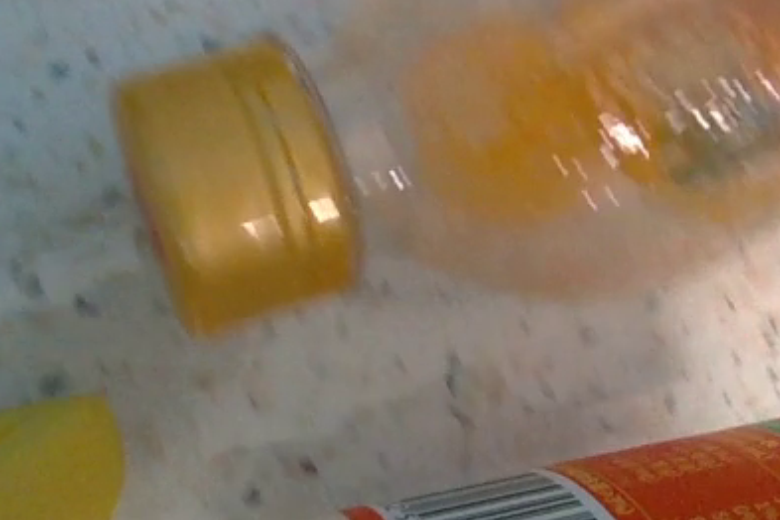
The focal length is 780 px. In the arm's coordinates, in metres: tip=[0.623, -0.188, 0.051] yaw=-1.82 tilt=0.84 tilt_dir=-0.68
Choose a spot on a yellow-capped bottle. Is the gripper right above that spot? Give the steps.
Yellow-capped bottle: at (582, 110)
Going straight down, the gripper lands at: (410, 424)
Gap right in the image ~ 0.002 m
Gap up in the image ~ 0.036 m
Image right, in the arm's axes = (cos(yaw), sin(yaw)) = (cos(-1.82), sin(-1.82)) = (-0.247, -0.969)
Image up, in the arm's axes = (-sin(yaw), cos(yaw)) = (0.969, -0.247)
Move = gap right * image right + gap up * image up = 0.002 * (-0.247, -0.969) + 0.036 * (0.969, -0.247) = (0.034, -0.011) m
New position = tip + move = (0.623, -0.188) + (0.034, -0.011) = (0.657, -0.199) m
Distance to move = sqrt(0.034**2 + (-0.011)**2) = 0.036 m
Lined up (within 0.02 m)? 0.036 >= 0.02, so no
